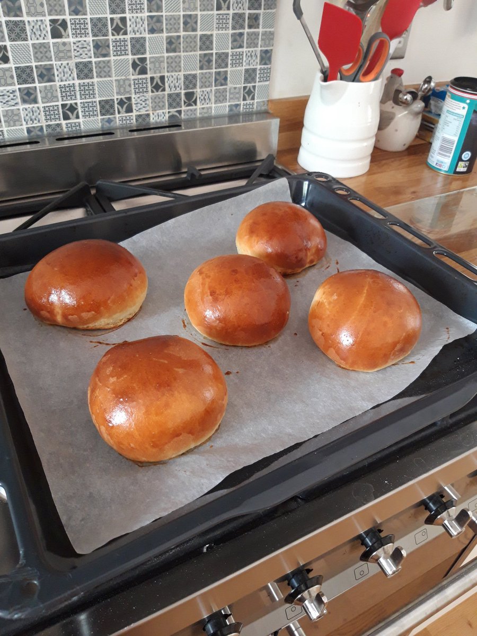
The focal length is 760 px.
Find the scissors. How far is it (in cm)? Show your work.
Pixel: (368, 60)
Endpoints: (350, 80), (388, 37)
Size in the image = sqrt((388 - 350)**2 + (80 - 37)**2) = 57 px
True size ~ 7.9 cm
Distance = focal length * true size / size in the image = 760 * 7.9 / 57 = 105.3 cm
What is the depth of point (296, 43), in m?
1.14
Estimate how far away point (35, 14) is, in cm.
93.7
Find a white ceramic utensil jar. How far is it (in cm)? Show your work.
Pixel: (340, 126)
Endpoints: (327, 172), (354, 82)
Size in the image = sqrt((354 - 327)**2 + (172 - 82)**2) = 94 px
True size ~ 13.5 cm
Distance = focal length * true size / size in the image = 760 * 13.5 / 94 = 109.1 cm
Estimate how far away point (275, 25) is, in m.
1.10
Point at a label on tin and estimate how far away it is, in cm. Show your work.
Pixel: (447, 133)
Endpoints: (438, 168), (456, 101)
Size in the image = sqrt((456 - 438)**2 + (168 - 101)**2) = 69 px
True size ~ 10.6 cm
Distance = focal length * true size / size in the image = 760 * 10.6 / 69 = 116.8 cm
